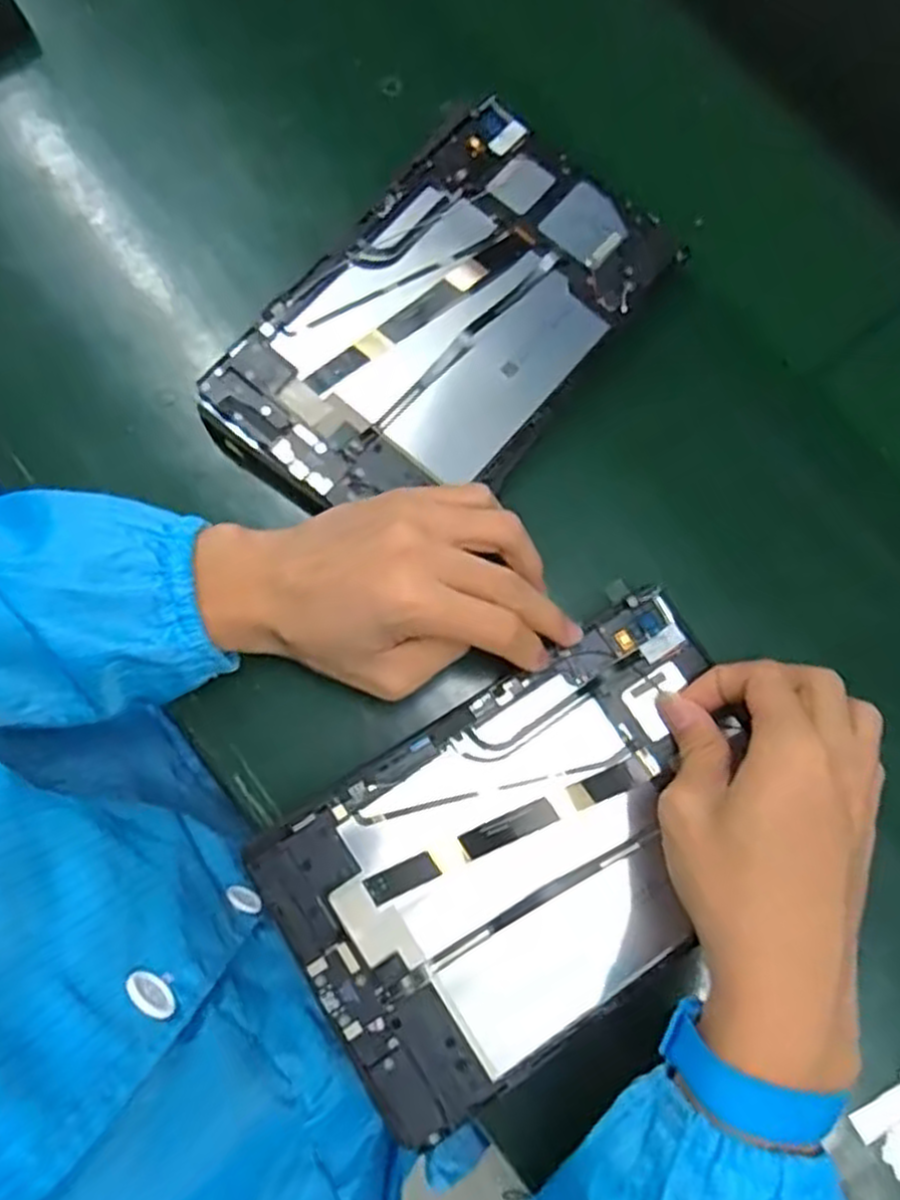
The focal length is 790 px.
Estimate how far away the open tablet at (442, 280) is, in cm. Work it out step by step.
Opposite edges: (591, 177), (285, 498)
True span ≈ 24.1 cm
Span in pixels = √((591 − 285)² + (498 − 177)²) = 443 px
Depth = focal length × true span / span in pixels = 790 × 24.1 / 443 = 43.0 cm
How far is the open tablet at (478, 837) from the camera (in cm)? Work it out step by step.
Opposite edges: (294, 948), (711, 664)
True span ≈ 24.2 cm
Span in pixels = √((711 − 294)² + (948 − 664)²) = 505 px
Depth = focal length × true span / span in pixels = 790 × 24.2 / 505 = 37.9 cm
